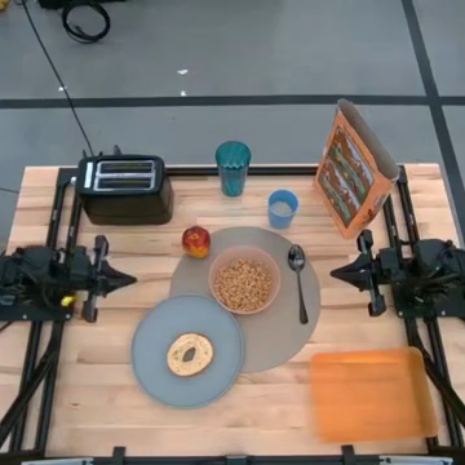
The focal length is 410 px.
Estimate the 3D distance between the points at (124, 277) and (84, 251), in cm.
10.1
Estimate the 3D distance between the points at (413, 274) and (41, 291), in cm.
79.8
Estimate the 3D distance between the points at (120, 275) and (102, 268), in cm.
4.1
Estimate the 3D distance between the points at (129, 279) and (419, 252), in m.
0.59
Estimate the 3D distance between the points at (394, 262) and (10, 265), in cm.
77.4
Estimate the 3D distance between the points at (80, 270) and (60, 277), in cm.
7.7
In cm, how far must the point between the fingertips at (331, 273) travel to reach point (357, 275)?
5.3
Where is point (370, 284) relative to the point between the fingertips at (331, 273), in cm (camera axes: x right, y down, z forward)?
7.3, 2.1, -2.8
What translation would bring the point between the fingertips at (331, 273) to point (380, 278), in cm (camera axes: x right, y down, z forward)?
9.3, 0.8, -3.2
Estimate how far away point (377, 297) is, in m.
0.82
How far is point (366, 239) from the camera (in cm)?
87.9
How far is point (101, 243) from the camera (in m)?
0.88
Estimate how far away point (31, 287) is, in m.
0.90
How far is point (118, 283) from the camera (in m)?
0.86
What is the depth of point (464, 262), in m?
0.86
